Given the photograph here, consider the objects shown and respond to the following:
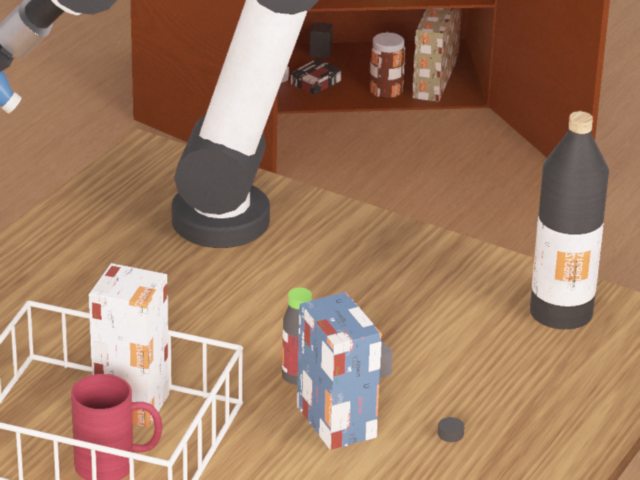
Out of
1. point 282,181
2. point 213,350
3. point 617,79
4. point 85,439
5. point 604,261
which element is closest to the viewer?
point 85,439

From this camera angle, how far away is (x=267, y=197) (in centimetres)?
323.8

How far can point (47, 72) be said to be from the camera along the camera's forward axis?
4885 millimetres

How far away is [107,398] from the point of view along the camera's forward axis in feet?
9.013

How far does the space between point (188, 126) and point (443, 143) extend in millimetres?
540

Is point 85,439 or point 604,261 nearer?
point 85,439

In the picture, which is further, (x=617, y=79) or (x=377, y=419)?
(x=617, y=79)

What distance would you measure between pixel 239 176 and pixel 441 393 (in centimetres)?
45.4

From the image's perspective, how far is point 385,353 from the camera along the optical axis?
2.909m

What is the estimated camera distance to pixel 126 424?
8.864 feet

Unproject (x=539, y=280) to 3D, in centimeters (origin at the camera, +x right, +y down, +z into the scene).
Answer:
(30.0, 5.5, 301.0)

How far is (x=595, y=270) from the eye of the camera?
3001mm

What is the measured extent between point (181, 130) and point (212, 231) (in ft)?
4.913

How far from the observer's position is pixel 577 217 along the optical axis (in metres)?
2.930

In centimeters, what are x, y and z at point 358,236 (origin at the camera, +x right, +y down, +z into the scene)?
(5.6, -0.5, 321.4)

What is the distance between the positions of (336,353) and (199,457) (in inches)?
8.45

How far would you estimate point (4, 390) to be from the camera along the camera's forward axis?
2871mm
